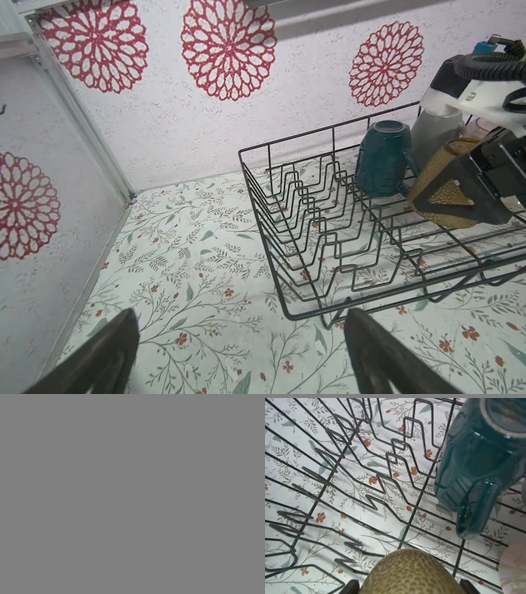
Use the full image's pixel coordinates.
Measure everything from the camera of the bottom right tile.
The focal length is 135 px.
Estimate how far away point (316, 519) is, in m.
0.229
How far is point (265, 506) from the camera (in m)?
0.240
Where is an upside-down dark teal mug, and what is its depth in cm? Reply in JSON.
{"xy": [489, 456], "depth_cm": 9.9}
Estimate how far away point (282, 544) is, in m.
0.223
